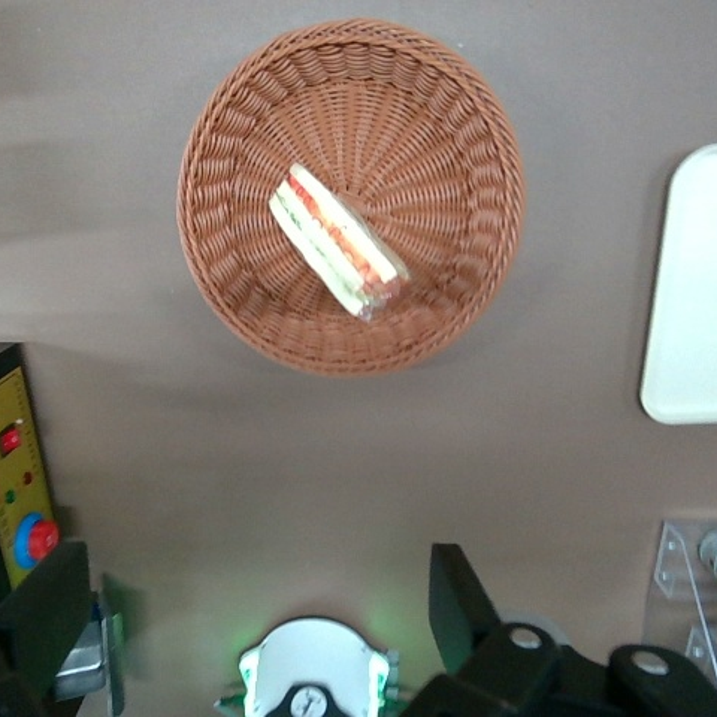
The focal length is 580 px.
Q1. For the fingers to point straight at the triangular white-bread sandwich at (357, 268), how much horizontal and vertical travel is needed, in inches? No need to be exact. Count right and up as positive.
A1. [2, 3]

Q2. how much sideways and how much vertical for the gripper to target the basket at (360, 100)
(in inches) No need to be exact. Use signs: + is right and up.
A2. [2, 9]

